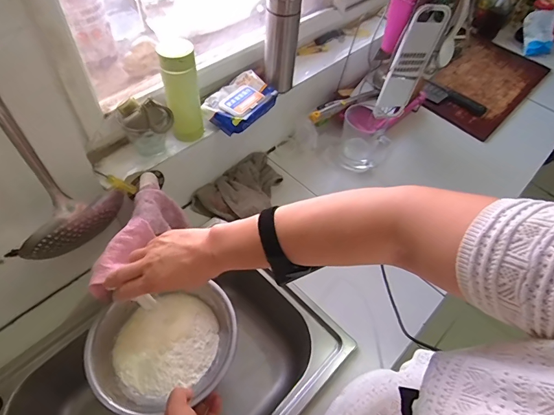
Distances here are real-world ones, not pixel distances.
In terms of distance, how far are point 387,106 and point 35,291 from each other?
0.866 m

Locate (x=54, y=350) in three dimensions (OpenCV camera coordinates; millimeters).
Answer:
(-408, 261, 672)

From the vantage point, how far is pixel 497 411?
24.3cm

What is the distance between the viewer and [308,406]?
2.074ft

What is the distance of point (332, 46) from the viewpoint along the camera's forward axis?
39.63 inches

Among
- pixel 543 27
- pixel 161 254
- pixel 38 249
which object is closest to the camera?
pixel 161 254

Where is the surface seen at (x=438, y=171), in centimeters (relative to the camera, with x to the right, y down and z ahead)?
(49.8, -11.0, 112.8)

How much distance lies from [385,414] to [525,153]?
3.455ft

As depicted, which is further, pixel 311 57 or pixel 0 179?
pixel 311 57

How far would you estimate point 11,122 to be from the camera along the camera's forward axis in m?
0.419

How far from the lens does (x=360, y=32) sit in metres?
1.041

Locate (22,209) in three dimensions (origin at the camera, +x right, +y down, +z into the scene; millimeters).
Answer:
(-367, 2, 526)

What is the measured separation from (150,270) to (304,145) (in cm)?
64.1

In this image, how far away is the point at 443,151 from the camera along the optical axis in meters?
1.106

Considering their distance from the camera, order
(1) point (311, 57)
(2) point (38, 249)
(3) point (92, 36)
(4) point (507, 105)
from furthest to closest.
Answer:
1. (4) point (507, 105)
2. (1) point (311, 57)
3. (3) point (92, 36)
4. (2) point (38, 249)

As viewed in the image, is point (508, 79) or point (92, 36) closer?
point (92, 36)

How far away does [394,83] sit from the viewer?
882mm

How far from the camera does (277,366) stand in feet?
2.751

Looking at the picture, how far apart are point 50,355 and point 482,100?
1.396 m

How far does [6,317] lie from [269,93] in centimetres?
67.1

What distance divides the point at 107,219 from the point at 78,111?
0.191 meters

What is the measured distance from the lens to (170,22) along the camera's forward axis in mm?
1098
